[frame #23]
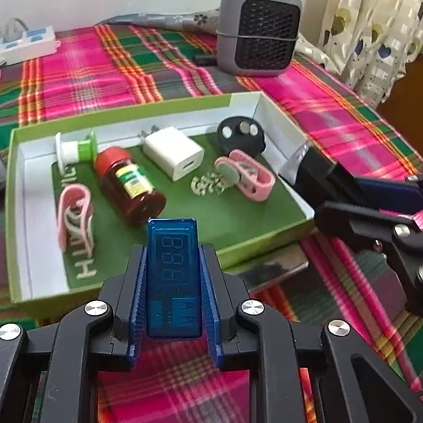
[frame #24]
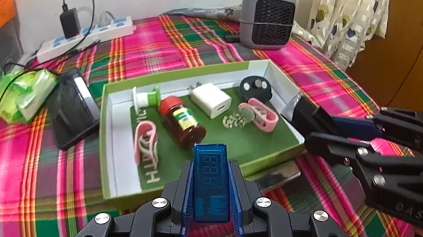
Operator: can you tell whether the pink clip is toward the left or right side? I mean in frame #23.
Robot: left
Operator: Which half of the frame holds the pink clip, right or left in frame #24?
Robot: left
